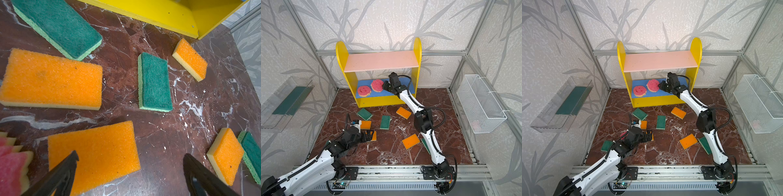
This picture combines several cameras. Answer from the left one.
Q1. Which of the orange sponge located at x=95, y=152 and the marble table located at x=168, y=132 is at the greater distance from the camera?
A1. the marble table

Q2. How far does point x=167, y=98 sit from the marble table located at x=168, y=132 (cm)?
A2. ~6.8 centimetres

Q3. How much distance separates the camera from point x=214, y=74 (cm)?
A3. ~39.5 centimetres

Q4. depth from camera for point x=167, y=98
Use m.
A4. ~0.233 metres

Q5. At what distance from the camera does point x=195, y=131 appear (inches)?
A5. ~10.7 inches

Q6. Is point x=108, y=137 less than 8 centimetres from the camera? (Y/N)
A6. N

